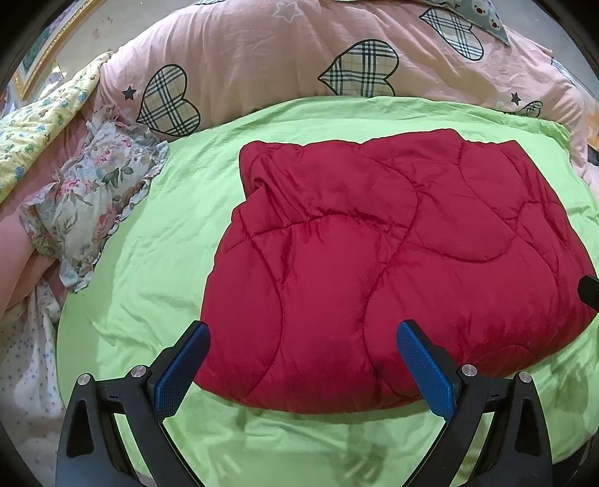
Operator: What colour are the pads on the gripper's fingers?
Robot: The pads are blue.
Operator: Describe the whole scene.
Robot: A puffy red quilted item lies on a light green sheet, with two black gripper fingers with blue pads reaching in from the bottom. Behind it is a rolled or bunched pink cover with stars and plaid hearts. A floral ruffled fabric piece and other patterned cloths are on the left.
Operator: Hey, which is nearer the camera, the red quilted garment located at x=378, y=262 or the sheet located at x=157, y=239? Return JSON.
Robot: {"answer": "red quilted garment"}
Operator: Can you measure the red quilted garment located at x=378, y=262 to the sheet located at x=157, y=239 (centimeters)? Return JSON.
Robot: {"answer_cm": 39.6}
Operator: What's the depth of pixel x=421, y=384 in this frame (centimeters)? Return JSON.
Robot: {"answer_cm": 7.3}
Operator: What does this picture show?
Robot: It shows a robot gripper in front of a quilted padded item on a bed-like surface covered with fabric.
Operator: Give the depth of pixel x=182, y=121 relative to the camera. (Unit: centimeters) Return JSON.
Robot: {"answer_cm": 51.7}
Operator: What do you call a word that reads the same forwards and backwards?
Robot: A palindrome
